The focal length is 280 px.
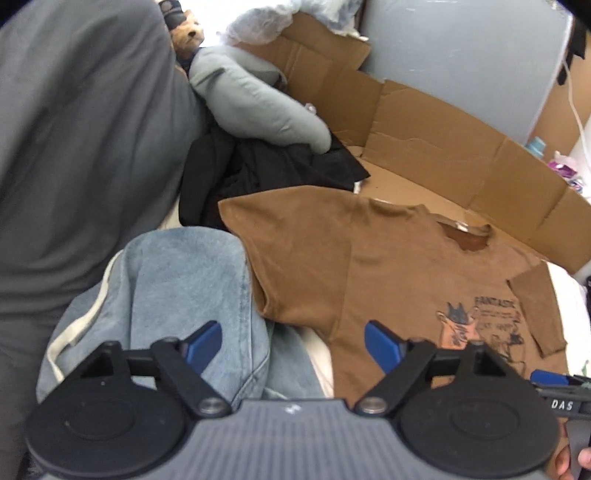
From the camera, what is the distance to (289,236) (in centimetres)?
35.8

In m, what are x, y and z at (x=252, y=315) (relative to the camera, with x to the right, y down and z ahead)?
(-0.045, 0.055, 0.271)

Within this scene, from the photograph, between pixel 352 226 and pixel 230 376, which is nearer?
pixel 230 376

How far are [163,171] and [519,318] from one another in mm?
661

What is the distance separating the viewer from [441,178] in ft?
1.879

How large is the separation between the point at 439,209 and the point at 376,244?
0.913 ft

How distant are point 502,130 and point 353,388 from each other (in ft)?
2.045

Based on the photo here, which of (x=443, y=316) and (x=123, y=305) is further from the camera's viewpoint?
(x=443, y=316)

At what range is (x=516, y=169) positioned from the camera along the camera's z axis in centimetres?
44.8

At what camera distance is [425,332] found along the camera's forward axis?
0.361 m

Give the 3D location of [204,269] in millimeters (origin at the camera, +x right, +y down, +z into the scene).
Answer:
(-99, 9, 283)

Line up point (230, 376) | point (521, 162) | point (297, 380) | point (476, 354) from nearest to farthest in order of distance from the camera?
1. point (476, 354)
2. point (230, 376)
3. point (297, 380)
4. point (521, 162)

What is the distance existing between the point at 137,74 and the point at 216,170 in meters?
0.184

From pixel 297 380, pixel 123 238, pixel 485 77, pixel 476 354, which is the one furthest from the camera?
pixel 485 77

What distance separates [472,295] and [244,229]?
0.396 metres

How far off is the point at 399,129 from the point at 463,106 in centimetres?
16.7

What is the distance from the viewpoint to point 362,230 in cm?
41.9

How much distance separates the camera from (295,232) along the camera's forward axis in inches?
14.24

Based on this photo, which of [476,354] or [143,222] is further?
[143,222]

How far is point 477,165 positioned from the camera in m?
0.501

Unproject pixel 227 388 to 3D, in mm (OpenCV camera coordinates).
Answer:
(-59, 109, 209)

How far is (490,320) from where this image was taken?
0.381 meters

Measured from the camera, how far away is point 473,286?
41.7cm
